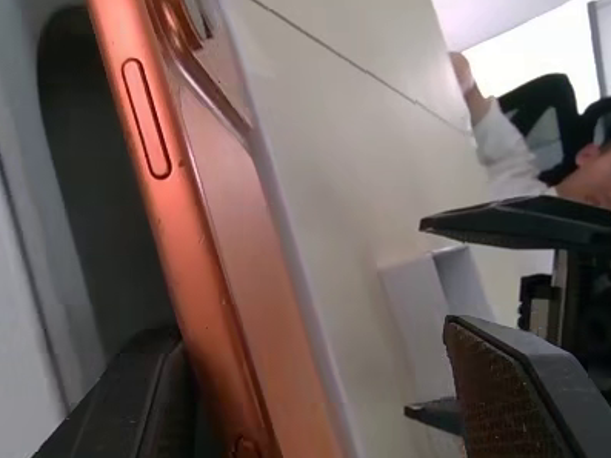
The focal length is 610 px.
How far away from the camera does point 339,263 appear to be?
0.841 ft

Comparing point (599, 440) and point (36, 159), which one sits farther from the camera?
point (36, 159)

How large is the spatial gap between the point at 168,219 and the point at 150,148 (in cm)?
1.1

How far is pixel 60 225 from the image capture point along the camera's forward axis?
4.14 inches

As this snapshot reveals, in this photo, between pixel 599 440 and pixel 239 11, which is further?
pixel 239 11

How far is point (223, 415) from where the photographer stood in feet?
0.271

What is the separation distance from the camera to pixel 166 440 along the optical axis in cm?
7.2

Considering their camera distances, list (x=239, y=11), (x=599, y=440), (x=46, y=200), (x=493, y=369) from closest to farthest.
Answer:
1. (x=599, y=440)
2. (x=493, y=369)
3. (x=46, y=200)
4. (x=239, y=11)

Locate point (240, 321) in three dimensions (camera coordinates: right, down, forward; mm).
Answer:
(-9, 13, 84)

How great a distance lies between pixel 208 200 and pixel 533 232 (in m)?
0.136

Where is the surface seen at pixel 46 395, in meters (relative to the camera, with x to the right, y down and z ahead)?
(-0.043, 0.028, 0.096)

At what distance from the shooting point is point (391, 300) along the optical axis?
0.985 feet

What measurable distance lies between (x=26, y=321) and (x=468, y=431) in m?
0.075

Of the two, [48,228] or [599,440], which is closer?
[599,440]

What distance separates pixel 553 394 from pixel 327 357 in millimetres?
125

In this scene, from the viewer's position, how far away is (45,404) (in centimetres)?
9.5

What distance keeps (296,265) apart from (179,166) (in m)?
0.117

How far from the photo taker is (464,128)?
2.341ft

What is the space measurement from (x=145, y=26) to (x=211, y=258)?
0.117ft

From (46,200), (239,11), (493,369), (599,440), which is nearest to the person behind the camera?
(599,440)

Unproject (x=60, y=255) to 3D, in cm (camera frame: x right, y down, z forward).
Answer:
(-4.3, 0.5, 10.3)

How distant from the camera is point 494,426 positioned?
0.271 feet

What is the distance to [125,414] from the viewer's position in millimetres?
69
